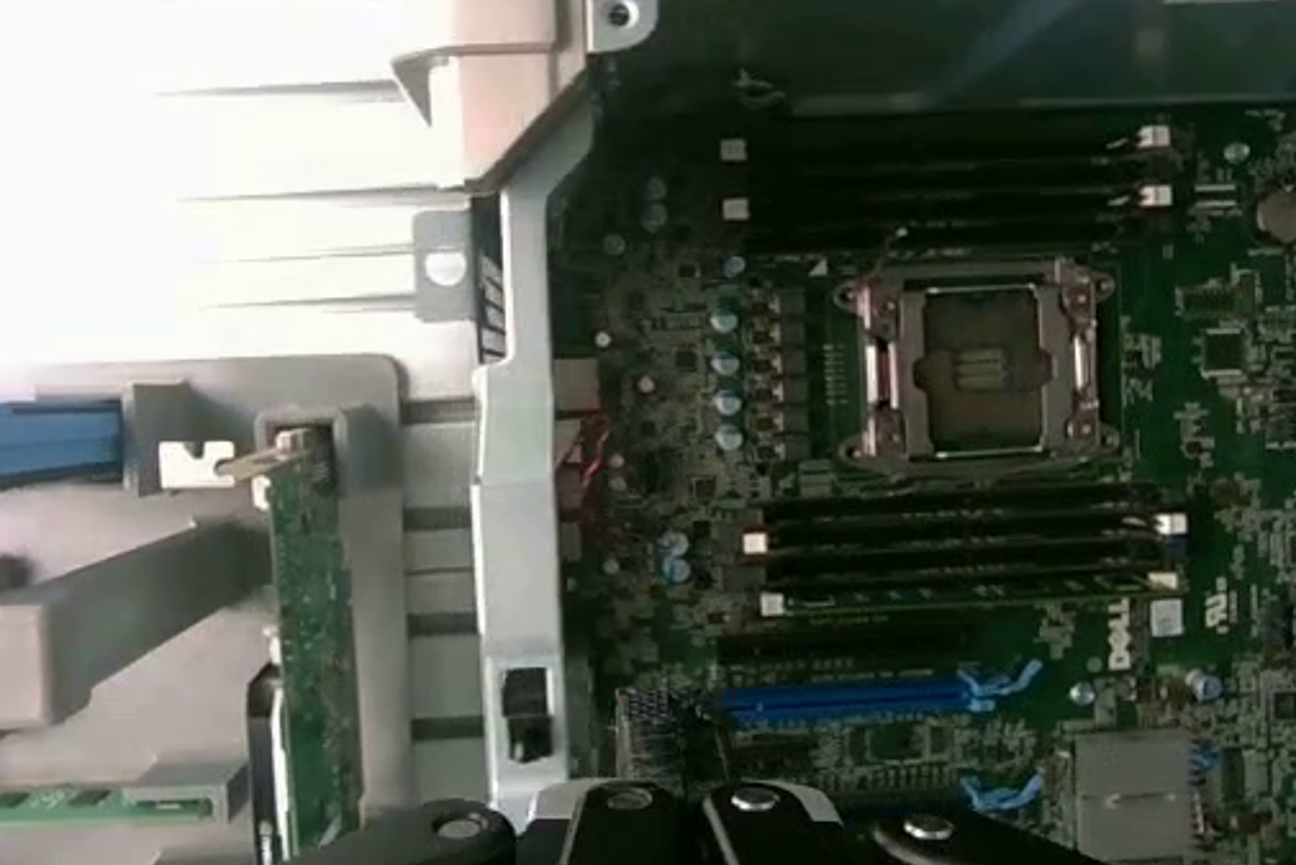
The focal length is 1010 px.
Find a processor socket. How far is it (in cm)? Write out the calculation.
Pixel: (979, 350)
Edge pixels: (865, 371), (1094, 364)
Size in the image = sqrt((1094 - 865)**2 + (371 - 364)**2) = 229 px
Real size ~ 8.3 cm
Depth = focal length * real size / size in the image = 1010 * 8.3 / 229 = 36.6 cm
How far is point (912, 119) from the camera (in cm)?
35.7
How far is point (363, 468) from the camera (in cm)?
37.0
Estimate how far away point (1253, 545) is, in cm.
36.9
